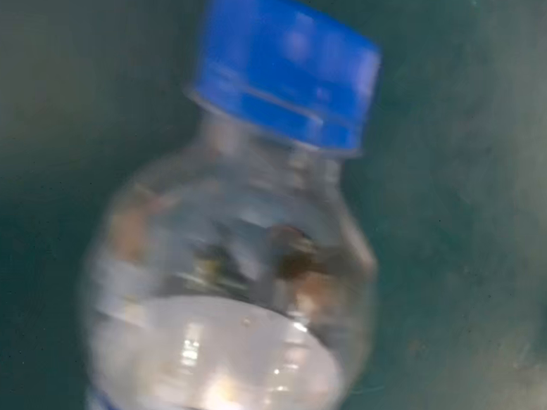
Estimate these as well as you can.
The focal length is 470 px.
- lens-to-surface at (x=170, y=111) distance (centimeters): 14.4
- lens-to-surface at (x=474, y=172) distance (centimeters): 11.2
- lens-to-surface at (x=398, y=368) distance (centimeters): 13.0
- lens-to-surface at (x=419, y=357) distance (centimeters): 12.7
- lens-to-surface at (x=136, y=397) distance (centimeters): 10.6
